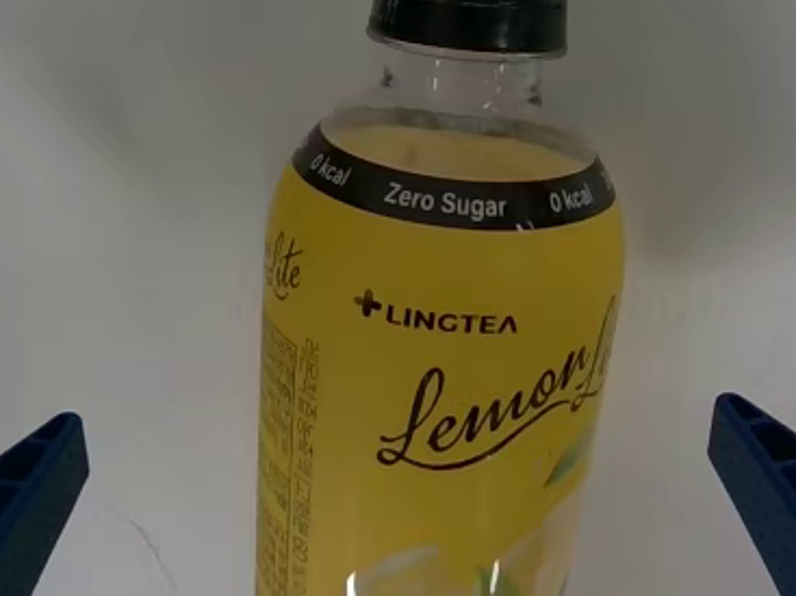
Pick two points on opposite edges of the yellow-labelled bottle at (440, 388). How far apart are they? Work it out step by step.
True size: about 5.8 cm
Endpoints: (261, 381), (601, 396)
Apparent size = sqrt((601 - 261)^2 + (396 - 381)^2) = 340 px
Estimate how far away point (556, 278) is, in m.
0.126
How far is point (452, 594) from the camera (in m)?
0.142
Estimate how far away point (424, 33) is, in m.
0.129
